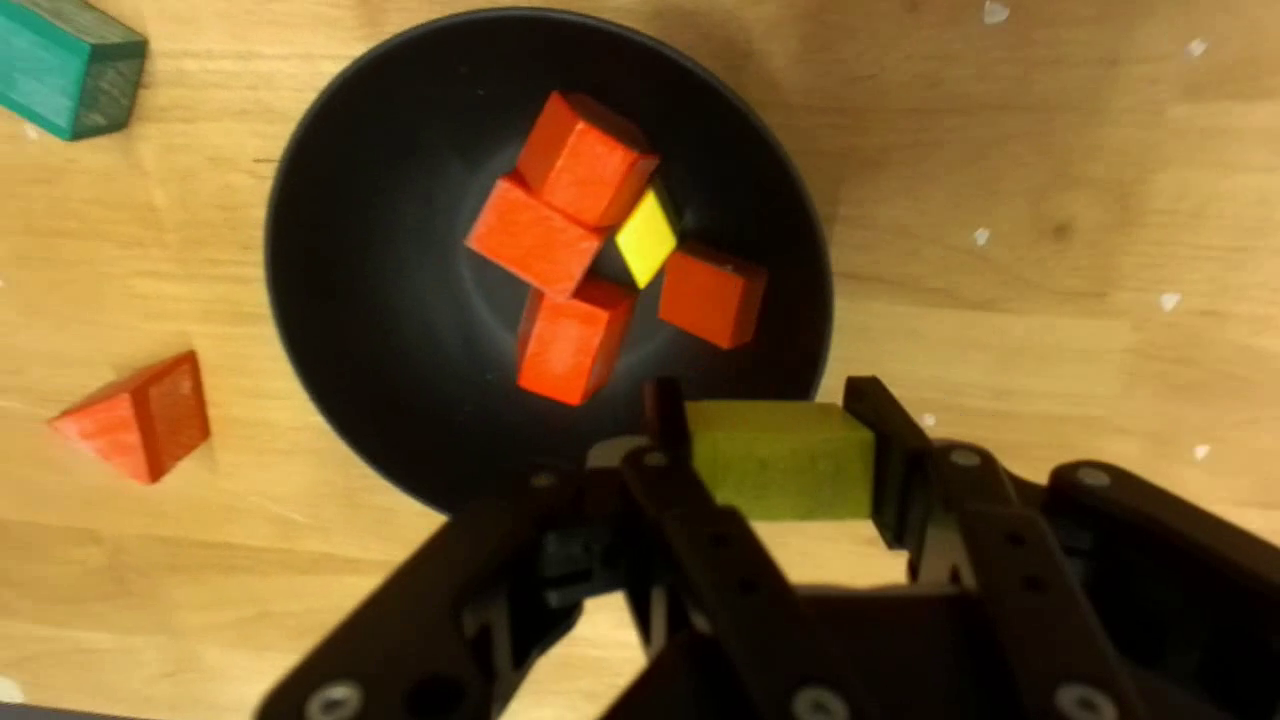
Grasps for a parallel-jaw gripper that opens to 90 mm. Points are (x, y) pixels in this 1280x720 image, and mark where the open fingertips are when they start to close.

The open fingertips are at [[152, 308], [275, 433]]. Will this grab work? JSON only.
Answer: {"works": false, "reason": "slips"}

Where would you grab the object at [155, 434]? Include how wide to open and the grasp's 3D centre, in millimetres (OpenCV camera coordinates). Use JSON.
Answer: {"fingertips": [[118, 343], [230, 454]], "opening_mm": 64, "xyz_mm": [-203, 16, 319]}

